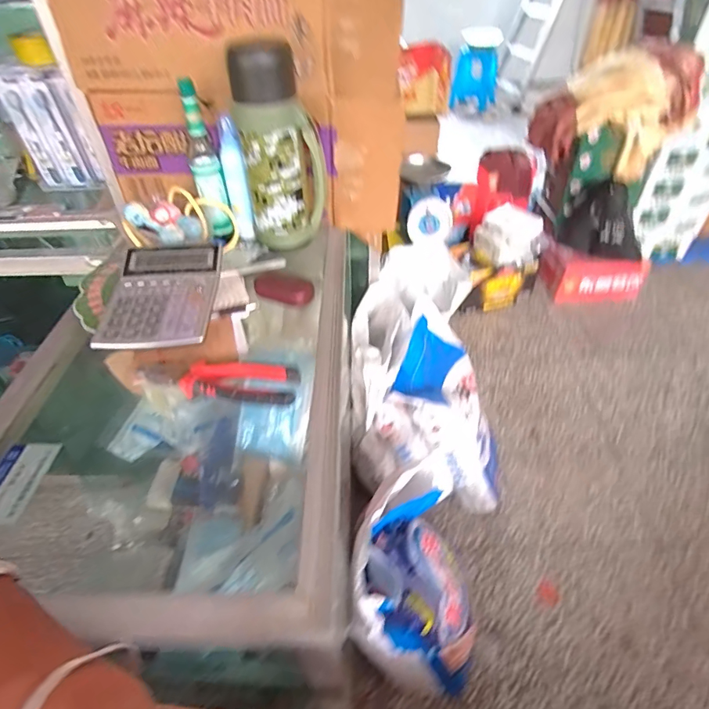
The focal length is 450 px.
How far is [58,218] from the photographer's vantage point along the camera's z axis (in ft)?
2.84

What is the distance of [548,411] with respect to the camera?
1592mm

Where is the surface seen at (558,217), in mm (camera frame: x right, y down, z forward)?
(911, -613, 1990)

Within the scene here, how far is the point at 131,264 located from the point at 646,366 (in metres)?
1.81

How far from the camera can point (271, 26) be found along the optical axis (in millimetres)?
599

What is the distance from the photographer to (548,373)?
67.77 inches

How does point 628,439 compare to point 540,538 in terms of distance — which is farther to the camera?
point 628,439

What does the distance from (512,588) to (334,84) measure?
1.24 m

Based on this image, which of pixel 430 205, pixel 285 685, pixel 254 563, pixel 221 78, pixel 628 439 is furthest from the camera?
pixel 430 205

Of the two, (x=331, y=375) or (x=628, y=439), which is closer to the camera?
(x=331, y=375)

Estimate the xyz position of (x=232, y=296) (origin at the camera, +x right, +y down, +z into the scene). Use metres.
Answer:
(-0.177, -0.083, 0.646)

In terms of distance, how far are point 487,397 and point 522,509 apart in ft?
1.43

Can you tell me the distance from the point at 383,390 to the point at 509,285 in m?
1.14

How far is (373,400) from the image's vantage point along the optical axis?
102.8cm

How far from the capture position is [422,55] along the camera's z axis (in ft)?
5.76

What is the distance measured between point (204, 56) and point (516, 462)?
1348 mm

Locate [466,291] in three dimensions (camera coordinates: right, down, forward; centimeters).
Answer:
(31.8, -17.9, 126.3)

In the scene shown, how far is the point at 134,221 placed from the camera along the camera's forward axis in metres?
0.69

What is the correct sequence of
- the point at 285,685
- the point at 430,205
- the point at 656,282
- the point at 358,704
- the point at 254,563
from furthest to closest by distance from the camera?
the point at 656,282 → the point at 430,205 → the point at 358,704 → the point at 285,685 → the point at 254,563

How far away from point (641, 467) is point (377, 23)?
1.47 meters

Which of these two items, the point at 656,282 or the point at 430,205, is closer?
the point at 430,205

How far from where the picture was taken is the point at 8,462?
461 mm

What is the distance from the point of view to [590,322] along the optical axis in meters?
1.88
